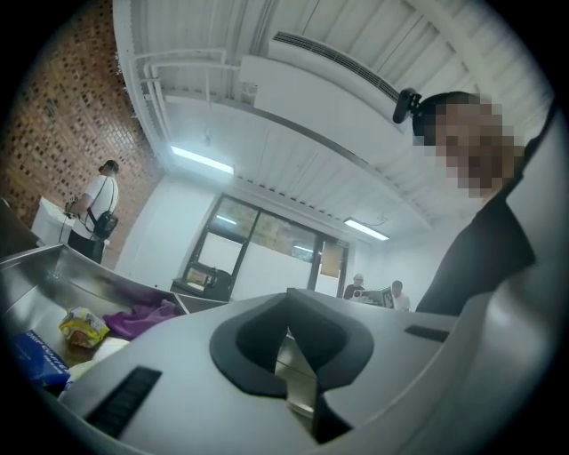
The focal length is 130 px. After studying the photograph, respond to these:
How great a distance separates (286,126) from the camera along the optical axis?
1.258 m

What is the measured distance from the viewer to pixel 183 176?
2.272 meters

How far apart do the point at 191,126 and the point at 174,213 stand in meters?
1.508

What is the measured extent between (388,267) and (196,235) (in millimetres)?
4234

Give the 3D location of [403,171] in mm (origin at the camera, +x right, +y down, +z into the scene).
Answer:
(1600, -734, 1400)

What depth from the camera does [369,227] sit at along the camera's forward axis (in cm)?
222.0

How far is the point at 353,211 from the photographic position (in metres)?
2.587

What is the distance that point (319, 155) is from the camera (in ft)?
5.527

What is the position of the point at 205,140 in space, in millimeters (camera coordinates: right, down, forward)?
(-1032, -1105, 1416)

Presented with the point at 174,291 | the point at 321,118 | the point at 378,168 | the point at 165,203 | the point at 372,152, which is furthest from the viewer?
the point at 165,203

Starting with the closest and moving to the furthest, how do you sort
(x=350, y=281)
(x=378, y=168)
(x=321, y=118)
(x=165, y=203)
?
(x=321, y=118), (x=378, y=168), (x=165, y=203), (x=350, y=281)

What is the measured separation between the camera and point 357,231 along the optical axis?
3150 mm

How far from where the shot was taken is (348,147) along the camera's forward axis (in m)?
1.184

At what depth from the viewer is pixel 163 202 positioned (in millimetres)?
1987

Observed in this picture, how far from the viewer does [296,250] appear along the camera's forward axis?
9.511 ft

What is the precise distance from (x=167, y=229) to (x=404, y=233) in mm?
4973

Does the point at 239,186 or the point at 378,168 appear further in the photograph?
the point at 239,186

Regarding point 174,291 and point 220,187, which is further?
point 220,187

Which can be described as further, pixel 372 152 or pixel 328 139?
pixel 328 139

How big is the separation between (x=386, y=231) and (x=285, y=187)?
265.0 centimetres

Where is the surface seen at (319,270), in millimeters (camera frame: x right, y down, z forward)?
(773, 1016, 2894)

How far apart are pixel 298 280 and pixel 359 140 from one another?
8.455ft

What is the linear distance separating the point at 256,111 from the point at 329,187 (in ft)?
5.149
